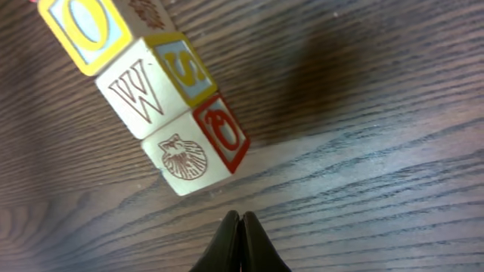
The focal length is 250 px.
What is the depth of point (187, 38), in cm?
11.0
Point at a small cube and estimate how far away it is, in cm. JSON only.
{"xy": [195, 149], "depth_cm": 9.8}
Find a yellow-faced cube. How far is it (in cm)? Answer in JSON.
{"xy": [96, 26], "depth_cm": 8.7}
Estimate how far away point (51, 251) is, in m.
0.234
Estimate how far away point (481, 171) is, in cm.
9.8
